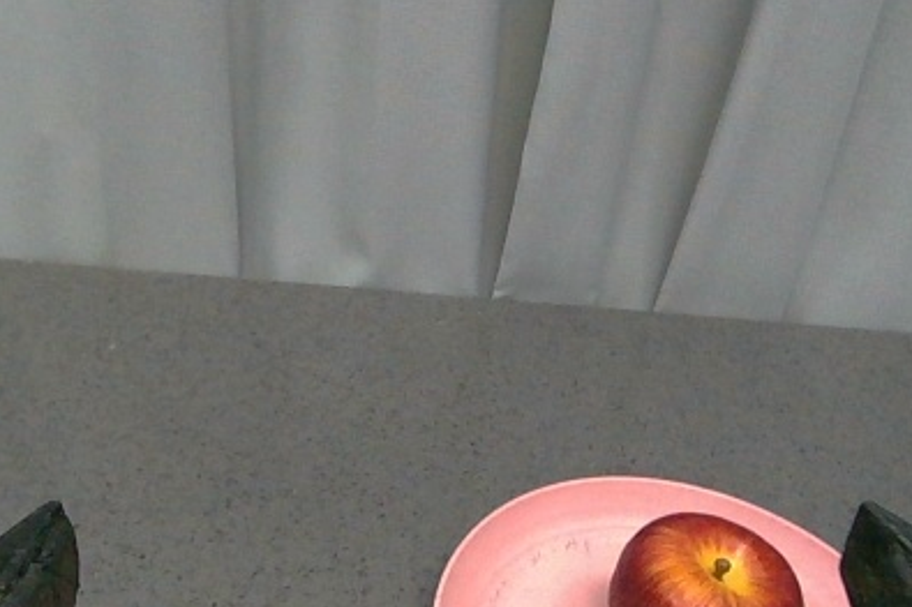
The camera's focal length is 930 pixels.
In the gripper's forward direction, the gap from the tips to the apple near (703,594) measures 19.9 cm.
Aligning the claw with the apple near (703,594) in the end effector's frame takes 12.8 cm to the right and 20.2 cm down.
